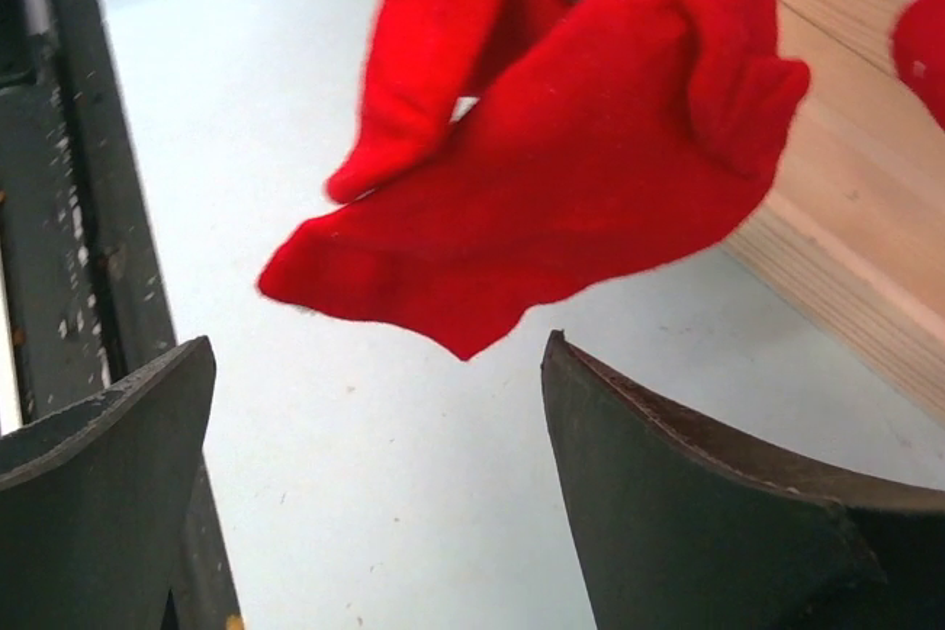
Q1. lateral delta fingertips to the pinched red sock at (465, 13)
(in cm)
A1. Estimate: 1.4 cm right.

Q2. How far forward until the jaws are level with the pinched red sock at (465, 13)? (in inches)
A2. Still 0.4 in.

